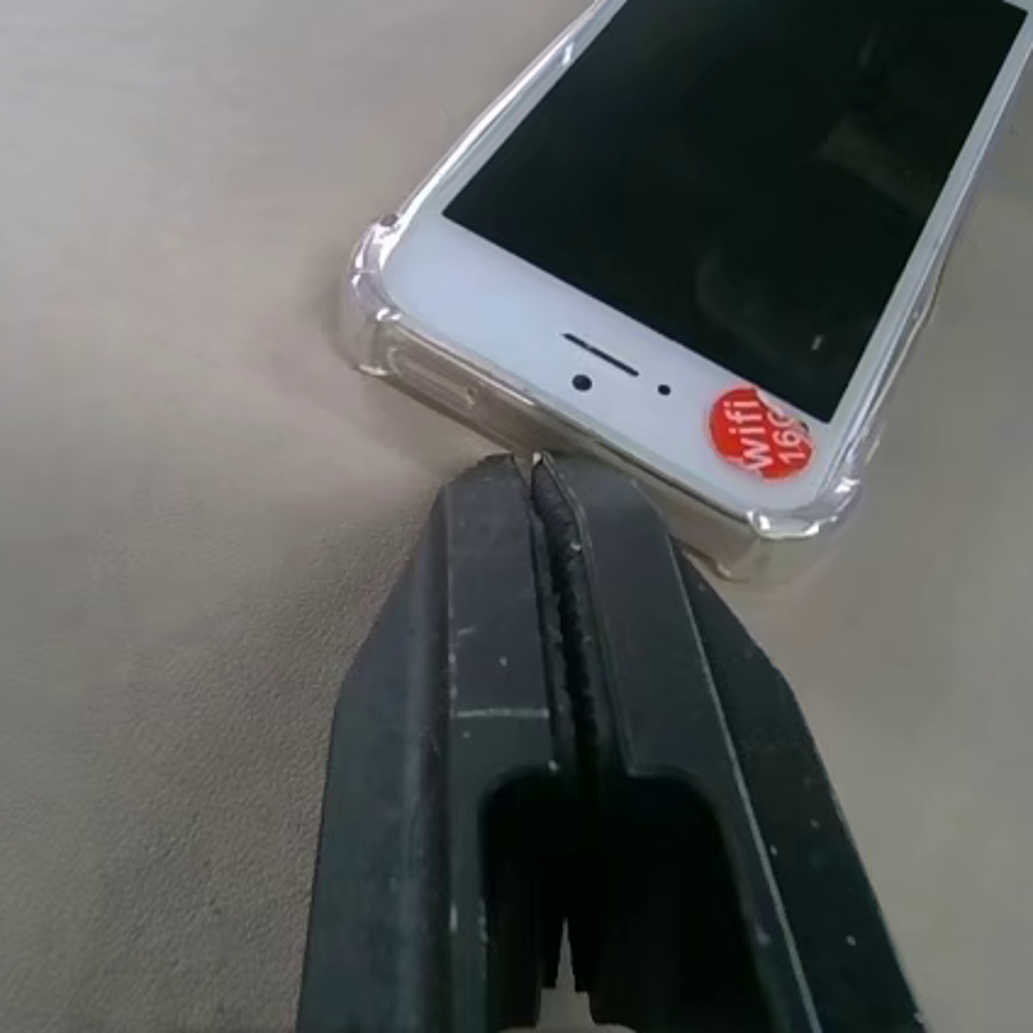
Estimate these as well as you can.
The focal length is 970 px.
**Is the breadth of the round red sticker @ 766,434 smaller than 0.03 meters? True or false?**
True.

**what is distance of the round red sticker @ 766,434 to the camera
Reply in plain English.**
0.100 meters.

